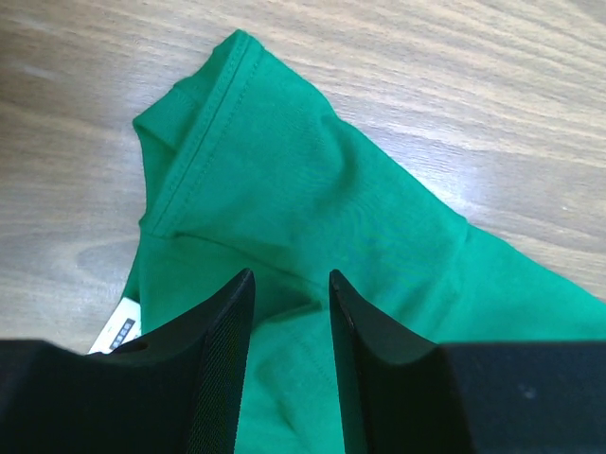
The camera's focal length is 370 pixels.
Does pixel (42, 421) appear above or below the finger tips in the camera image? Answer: Below.
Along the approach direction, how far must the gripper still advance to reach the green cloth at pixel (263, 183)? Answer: About 3.4 centimetres.
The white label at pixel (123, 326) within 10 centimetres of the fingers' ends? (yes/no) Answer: Yes.
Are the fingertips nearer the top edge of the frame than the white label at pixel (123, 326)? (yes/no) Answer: Yes.
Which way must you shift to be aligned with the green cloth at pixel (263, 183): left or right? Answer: Left.
